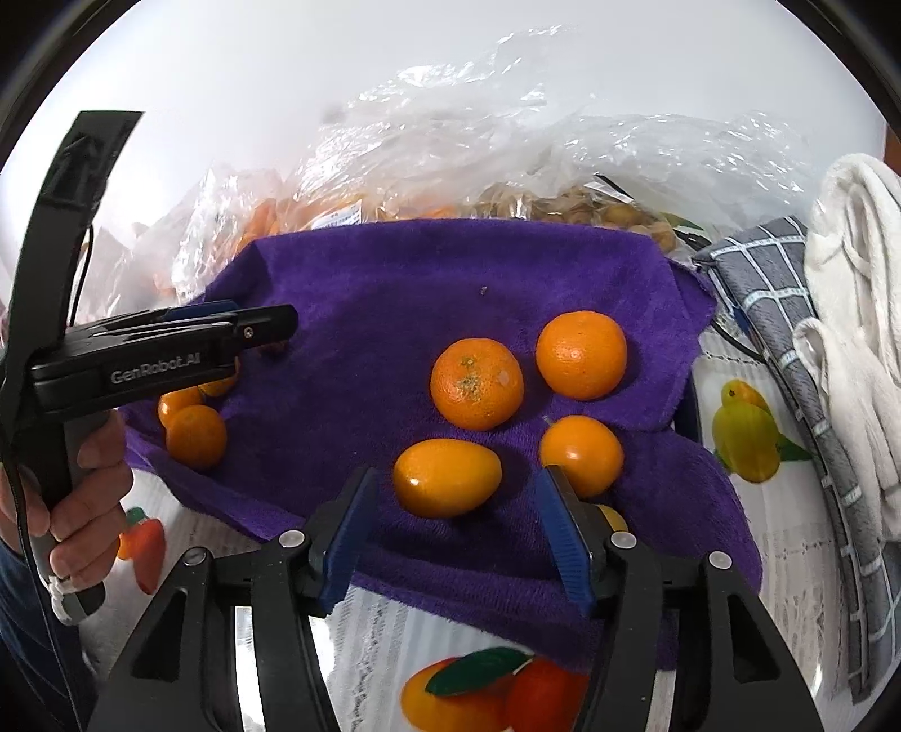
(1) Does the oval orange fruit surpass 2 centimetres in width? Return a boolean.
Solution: True
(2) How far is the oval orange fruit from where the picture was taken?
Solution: 11.9 centimetres
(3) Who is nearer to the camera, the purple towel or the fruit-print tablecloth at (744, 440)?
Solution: The fruit-print tablecloth
